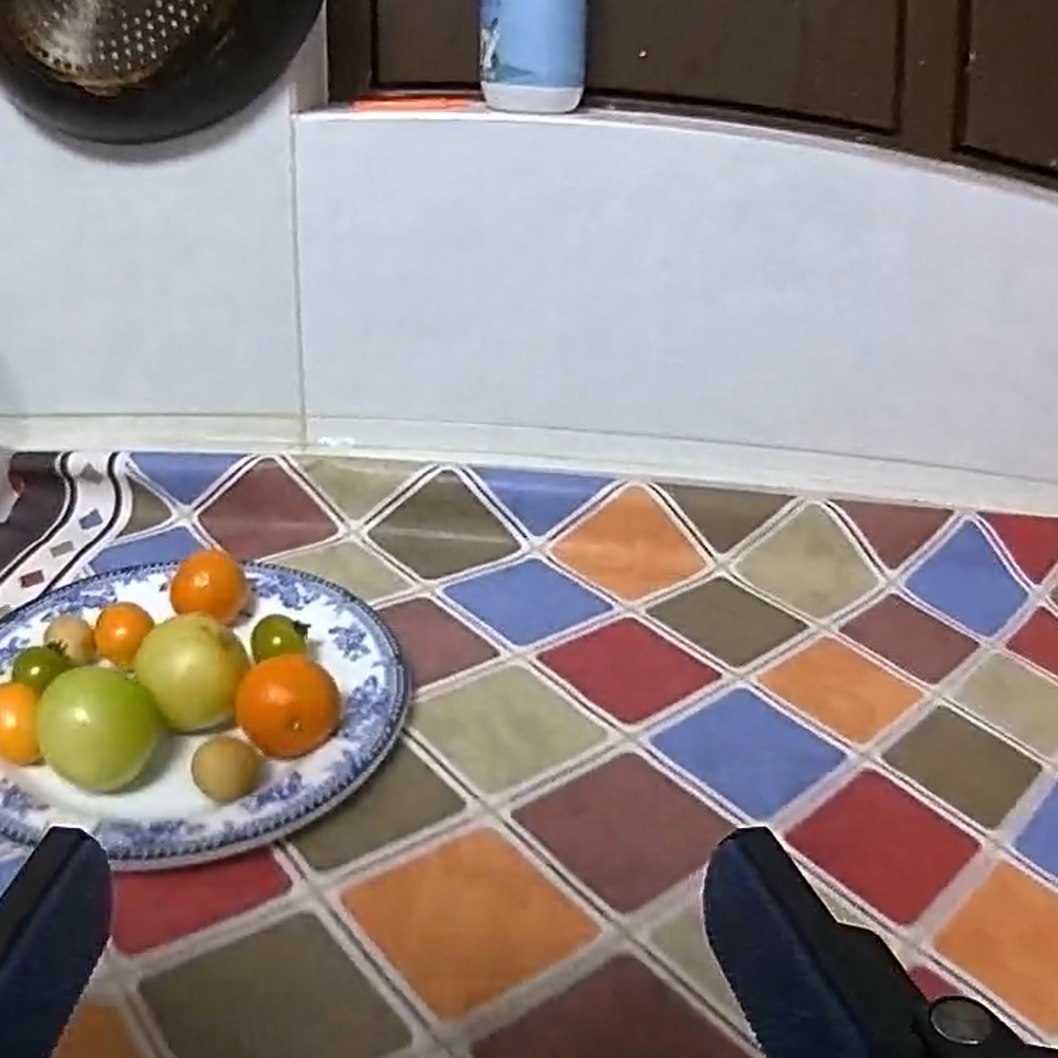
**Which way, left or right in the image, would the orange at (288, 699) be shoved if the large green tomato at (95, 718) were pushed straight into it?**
Right.

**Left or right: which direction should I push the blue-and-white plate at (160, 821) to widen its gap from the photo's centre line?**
Left.

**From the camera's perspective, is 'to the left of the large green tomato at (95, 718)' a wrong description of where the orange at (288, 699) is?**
Yes.

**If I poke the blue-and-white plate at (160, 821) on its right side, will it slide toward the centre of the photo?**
No.

